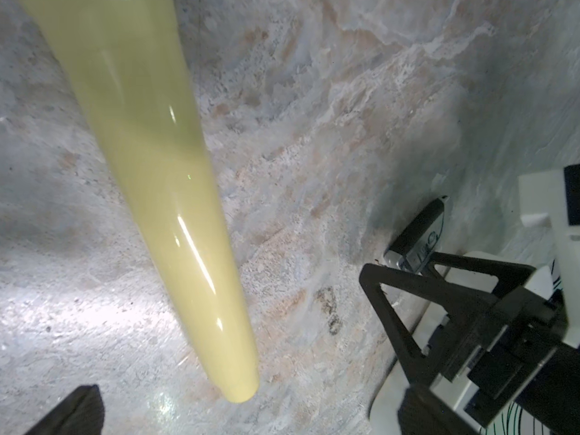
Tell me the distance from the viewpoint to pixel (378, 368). 332 millimeters
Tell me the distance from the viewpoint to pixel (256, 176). 160 millimeters
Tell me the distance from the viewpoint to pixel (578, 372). 192 millimeters
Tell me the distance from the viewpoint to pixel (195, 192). 107 millimeters
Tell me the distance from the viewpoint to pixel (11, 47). 86 millimeters
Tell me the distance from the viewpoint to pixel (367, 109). 199 millimeters
